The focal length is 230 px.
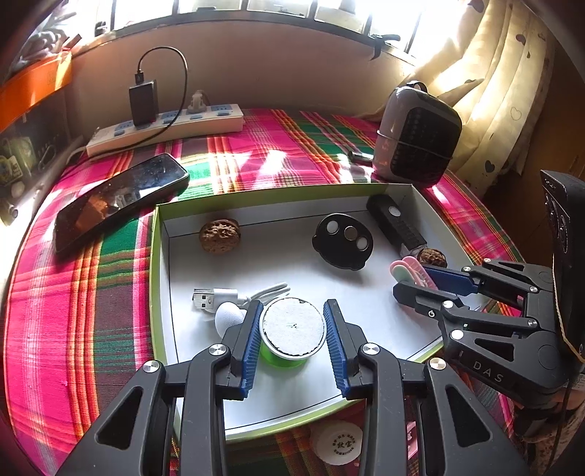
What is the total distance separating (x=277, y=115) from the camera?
1.232 ft

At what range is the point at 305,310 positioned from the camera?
112mm

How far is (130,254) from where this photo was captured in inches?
5.82

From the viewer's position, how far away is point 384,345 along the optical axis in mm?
139

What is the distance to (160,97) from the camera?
1.062 feet

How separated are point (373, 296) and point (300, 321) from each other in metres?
0.080

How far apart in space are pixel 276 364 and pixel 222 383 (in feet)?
0.192

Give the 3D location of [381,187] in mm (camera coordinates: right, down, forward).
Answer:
(86, -60, 202)

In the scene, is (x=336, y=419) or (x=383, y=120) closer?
(x=336, y=419)

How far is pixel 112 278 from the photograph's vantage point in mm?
132

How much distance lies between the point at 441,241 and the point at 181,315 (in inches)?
9.12

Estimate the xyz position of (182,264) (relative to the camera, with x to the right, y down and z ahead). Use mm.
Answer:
(-79, 11, 149)

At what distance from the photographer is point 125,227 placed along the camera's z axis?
6.34 inches

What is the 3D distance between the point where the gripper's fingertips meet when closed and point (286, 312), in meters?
0.022

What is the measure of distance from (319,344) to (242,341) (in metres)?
0.038

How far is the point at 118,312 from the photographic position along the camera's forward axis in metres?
0.119

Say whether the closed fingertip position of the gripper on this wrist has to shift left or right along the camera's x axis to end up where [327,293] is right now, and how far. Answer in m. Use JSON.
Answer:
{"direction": "right", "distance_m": 0.025}

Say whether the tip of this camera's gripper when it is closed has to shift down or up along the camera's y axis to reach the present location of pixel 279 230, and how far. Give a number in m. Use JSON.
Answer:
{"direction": "up", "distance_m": 0.050}

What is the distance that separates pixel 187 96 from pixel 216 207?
1.218 ft

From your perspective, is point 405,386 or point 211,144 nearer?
point 405,386

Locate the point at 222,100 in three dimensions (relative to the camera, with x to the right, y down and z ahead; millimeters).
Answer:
(-146, -308, 379)

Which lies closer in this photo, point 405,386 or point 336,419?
point 405,386

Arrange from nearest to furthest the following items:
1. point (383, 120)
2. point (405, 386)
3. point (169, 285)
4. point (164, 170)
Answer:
point (405, 386)
point (169, 285)
point (164, 170)
point (383, 120)

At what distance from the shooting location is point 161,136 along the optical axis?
0.255 m

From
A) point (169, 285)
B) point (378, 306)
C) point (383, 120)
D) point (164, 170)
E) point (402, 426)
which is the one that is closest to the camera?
point (402, 426)

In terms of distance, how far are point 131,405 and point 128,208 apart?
0.587 ft

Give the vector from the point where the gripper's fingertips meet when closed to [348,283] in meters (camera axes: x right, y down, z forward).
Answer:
(0.043, -0.009, 0.035)
